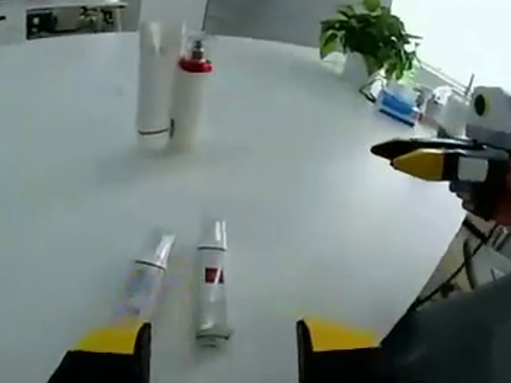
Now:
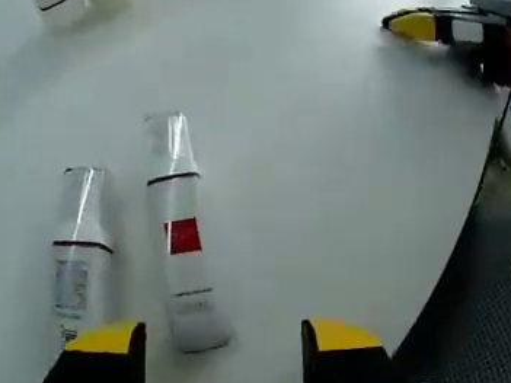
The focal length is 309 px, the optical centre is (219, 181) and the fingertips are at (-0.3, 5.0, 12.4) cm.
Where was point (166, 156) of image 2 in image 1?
[212, 238]
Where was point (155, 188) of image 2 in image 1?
[202, 252]
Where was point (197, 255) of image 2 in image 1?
[223, 285]
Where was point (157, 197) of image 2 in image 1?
[204, 257]
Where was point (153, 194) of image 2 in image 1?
[201, 255]
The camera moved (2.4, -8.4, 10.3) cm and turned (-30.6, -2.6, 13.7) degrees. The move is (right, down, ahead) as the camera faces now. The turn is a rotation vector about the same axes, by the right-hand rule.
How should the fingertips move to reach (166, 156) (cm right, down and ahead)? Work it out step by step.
In image 1: (212, 238)
Lens distortion: small
With the camera's turn undone = (212, 238) rotated by (30.6, 2.6, -13.7) degrees = (220, 68)
Parallax in y = 68 - 156 = -88 px
Pixels from centre = 68 - 181 = -113 px
Depth = (focal length * move down - pixels from centre * move ahead) / parallax = (309 * (-8.4) - (-113) * 10.3) / (-88) = (-2595.6 - (-1163.9)) / (-88) = -1431.7 / (-88) = 16.3 cm
Right of the camera = (x - centre x) * depth / focal length = (166 - 219) * 16.3 / 309 = -2.8 cm
Down from the camera = (y - centre y) * depth / focal length = (156 - 181) * 16.3 / 309 = -1.3 cm
Offset = (right, down, depth) - fingertips = (-2.8, -1.3, 16.3) - (-0.3, 5.0, 12.4) = (-2.5, -6.3, 3.9) cm
Between the fingers? no
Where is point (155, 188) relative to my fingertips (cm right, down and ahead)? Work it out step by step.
In image 1: (202, 252)
Lens distortion: small
With the camera's turn undone = (202, 252) rotated by (30.6, 2.6, -13.7) degrees = (213, 85)
Parallax in y = 85 - 188 = -103 px
Pixels from centre = 85 - 181 = -96 px
Depth = (focal length * move down - pixels from centre * move ahead) / parallax = (309 * (-8.4) - (-96) * 10.3) / (-103) = (-2595.6 - (-988.8)) / (-103) = -1606.8 / (-103) = 15.6 cm
Right of the camera = (x - centre x) * depth / focal length = (155 - 219) * 15.6 / 309 = -3.2 cm
Down from the camera = (y - centre y) * depth / focal length = (188 - 181) * 15.6 / 309 = 0.4 cm
Offset = (right, down, depth) - fingertips = (-3.2, 0.4, 15.6) - (-0.3, 5.0, 12.4) = (-2.9, -4.6, 3.2) cm
Between the fingers? no
